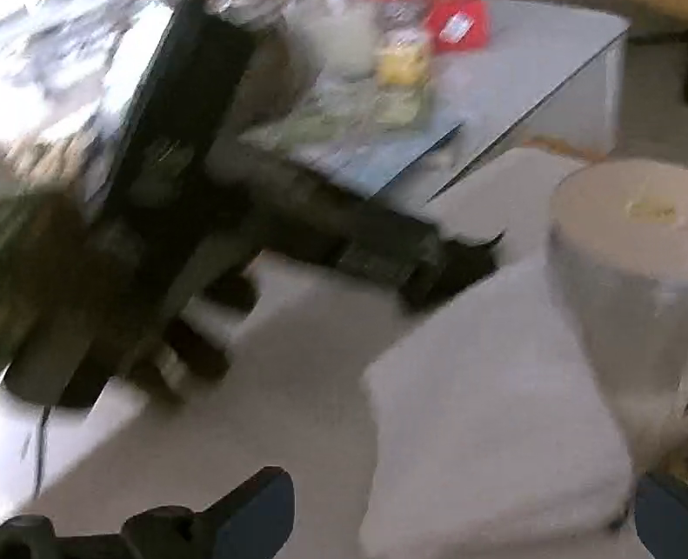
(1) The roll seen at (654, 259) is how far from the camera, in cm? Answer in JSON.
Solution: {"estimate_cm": 18.7}
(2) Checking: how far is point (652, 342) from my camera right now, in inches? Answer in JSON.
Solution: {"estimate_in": 7.7}
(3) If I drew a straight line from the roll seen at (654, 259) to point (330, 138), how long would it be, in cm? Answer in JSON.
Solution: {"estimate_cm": 57.6}
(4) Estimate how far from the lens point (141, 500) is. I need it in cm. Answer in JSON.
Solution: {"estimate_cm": 27.0}
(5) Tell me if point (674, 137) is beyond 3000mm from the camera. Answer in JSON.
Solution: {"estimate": false}
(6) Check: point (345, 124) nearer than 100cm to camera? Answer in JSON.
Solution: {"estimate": true}
